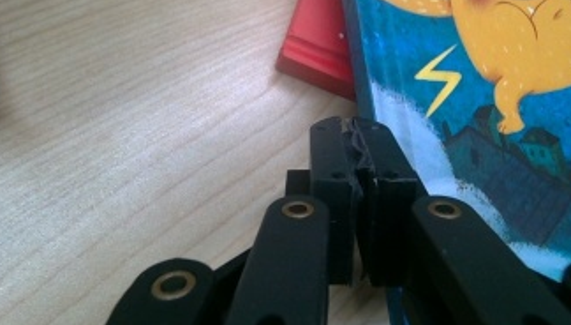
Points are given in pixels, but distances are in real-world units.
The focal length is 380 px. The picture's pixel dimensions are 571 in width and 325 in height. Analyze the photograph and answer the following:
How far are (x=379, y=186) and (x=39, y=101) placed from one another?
98 millimetres

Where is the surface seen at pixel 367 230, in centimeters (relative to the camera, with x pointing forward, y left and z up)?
(8.0, -1.7, -1.4)

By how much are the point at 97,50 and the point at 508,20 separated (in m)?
0.137

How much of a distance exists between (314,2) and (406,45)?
3.7 centimetres

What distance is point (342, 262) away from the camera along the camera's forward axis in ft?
0.265

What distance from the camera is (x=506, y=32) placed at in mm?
125

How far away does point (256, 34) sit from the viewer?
0.134 meters

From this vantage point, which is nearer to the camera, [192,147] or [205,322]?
[205,322]

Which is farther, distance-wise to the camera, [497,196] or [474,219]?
[497,196]

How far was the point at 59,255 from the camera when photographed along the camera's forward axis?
10.5 cm

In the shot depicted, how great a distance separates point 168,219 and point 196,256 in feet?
0.044

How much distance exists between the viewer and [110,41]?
121mm

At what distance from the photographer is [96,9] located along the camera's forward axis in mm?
122

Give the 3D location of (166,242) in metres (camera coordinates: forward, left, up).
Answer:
(0.112, 0.033, -0.023)

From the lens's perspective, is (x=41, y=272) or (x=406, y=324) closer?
(x=406, y=324)

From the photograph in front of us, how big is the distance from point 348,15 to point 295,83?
2.9 centimetres

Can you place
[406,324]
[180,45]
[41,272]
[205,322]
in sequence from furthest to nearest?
1. [180,45]
2. [41,272]
3. [406,324]
4. [205,322]

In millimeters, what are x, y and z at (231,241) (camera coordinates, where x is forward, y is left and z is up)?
(116, 16, -23)

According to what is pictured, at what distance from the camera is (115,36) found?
12.1cm

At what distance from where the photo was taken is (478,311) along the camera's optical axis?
48mm

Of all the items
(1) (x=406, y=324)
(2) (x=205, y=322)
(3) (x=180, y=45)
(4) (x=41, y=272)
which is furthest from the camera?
(3) (x=180, y=45)

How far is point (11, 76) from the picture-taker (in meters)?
0.112

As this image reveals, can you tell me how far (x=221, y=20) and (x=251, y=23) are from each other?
10 millimetres
